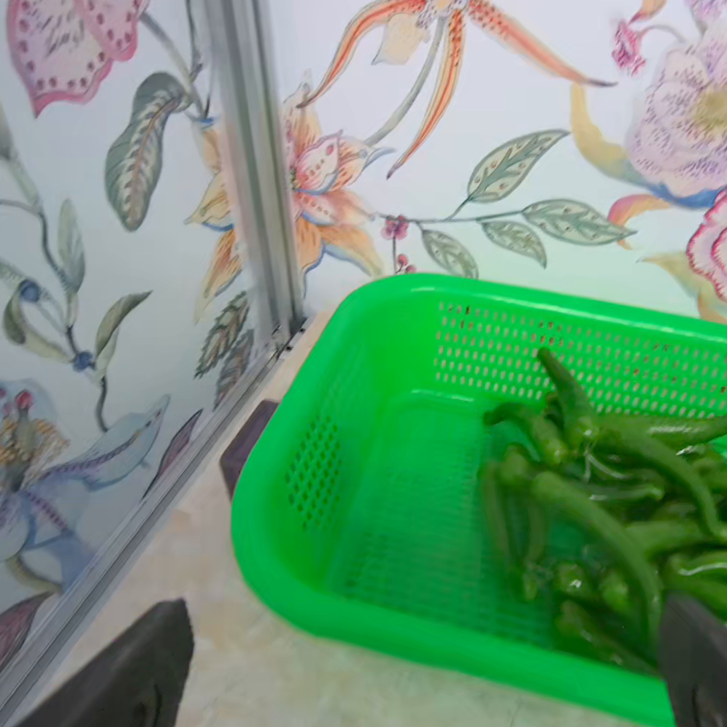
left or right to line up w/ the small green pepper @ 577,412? Right, I think.
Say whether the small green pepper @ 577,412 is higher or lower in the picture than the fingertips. In the picture, the small green pepper @ 577,412 appears higher than the fingertips.
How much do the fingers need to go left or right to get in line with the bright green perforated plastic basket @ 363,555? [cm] 4.1 centimetres to the left, more or less.
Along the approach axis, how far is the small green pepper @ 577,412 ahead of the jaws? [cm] The small green pepper @ 577,412: 21.5 centimetres.
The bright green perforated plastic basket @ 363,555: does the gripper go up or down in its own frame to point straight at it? It's down.
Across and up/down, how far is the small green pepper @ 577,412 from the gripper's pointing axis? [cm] It's 10.1 centimetres to the right and 9.5 centimetres down in the gripper's frame.
